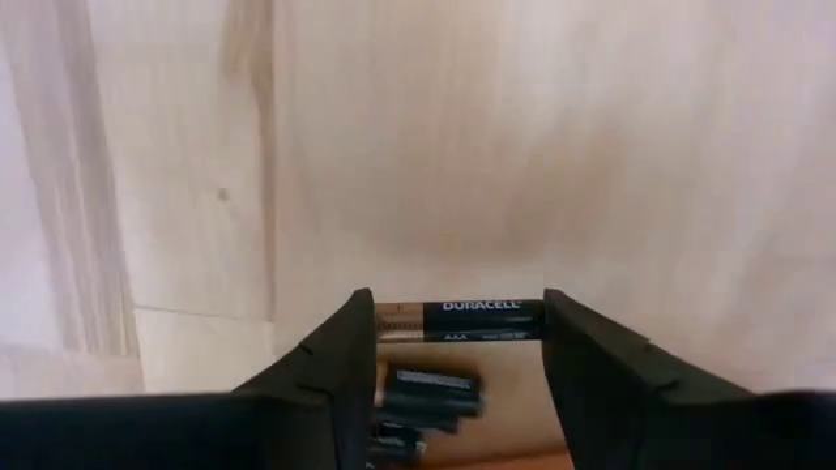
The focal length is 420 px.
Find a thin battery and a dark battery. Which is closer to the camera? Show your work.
Thin battery: at (468, 320), depth ~ 9.7 cm
Dark battery: at (419, 391), depth ~ 13.4 cm
Depths: 9.7 < 13.4
Closer to the camera: thin battery
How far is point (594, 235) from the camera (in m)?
0.12
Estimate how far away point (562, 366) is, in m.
0.09
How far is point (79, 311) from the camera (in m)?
0.14
